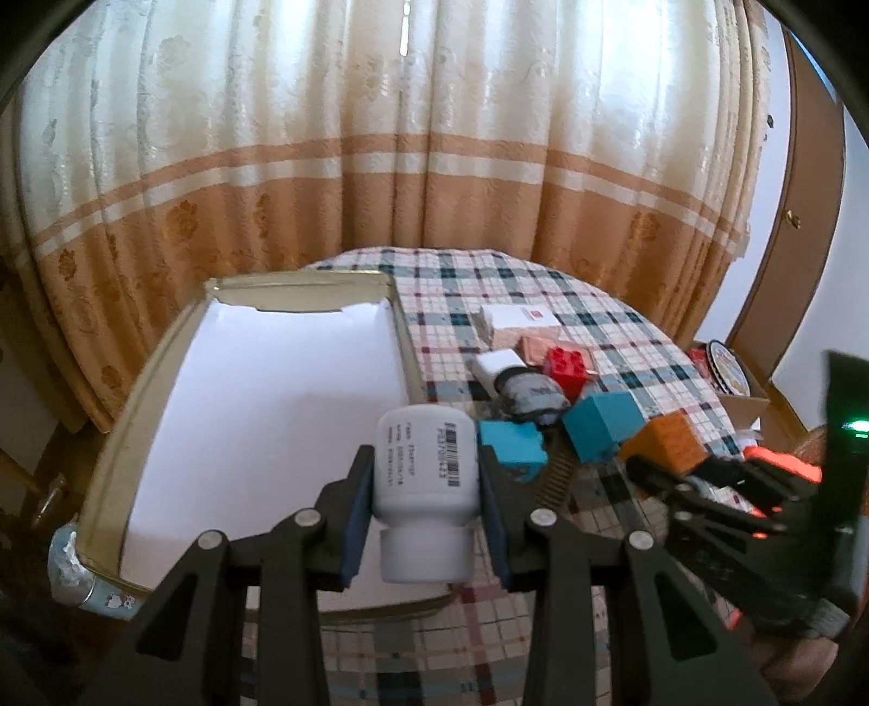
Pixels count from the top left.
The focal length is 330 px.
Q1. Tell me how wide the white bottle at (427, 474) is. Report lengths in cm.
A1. 3.2

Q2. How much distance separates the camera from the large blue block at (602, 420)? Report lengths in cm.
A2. 19.1

